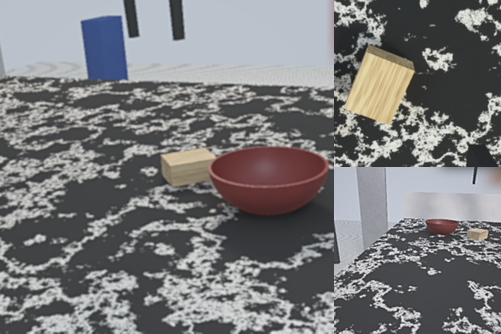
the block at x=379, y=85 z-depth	284 millimetres
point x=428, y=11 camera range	291 millimetres
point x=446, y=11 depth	292 millimetres
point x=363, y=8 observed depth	285 millimetres
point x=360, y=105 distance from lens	290 millimetres
